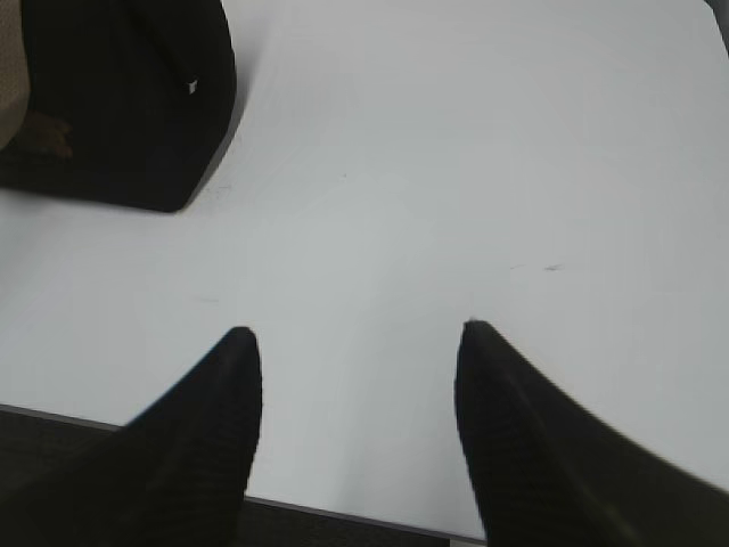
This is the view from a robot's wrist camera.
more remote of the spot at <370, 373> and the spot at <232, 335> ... The spot at <370, 373>
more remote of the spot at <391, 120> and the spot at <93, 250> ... The spot at <391, 120>
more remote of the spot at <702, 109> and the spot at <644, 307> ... The spot at <702, 109>
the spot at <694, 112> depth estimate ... 18.2 inches
